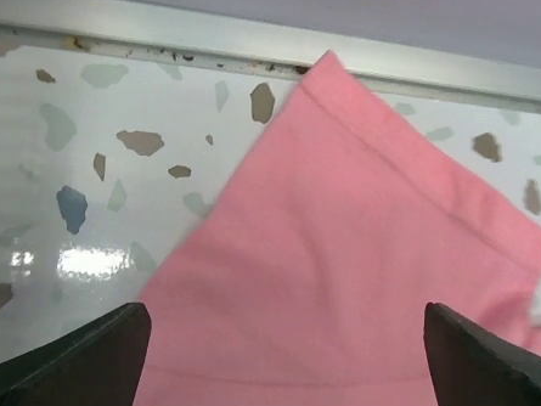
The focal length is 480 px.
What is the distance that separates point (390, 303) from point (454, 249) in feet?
0.15

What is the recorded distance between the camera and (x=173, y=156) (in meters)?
0.23

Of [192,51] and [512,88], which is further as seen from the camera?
[512,88]

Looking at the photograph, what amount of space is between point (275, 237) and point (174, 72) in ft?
0.31

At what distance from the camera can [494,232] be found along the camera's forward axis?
0.25m

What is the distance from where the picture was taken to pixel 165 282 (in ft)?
0.74

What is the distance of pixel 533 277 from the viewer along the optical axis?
0.26m

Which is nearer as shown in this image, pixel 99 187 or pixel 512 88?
pixel 99 187

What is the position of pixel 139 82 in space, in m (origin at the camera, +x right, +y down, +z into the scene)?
(-0.062, -0.057, 0.233)

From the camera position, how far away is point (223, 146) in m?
0.24

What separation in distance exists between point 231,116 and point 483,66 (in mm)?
144

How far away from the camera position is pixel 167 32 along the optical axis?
0.24 metres

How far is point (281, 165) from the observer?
0.24 m

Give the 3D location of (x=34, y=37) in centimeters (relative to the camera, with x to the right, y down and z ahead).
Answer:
(-10.7, -7.6, 23.0)

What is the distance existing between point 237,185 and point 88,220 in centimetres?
7.0

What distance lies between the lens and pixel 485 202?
0.835 feet

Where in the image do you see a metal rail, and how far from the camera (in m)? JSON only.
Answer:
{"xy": [157, 29], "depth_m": 0.237}

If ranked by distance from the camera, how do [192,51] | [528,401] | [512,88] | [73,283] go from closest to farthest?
[528,401], [73,283], [192,51], [512,88]
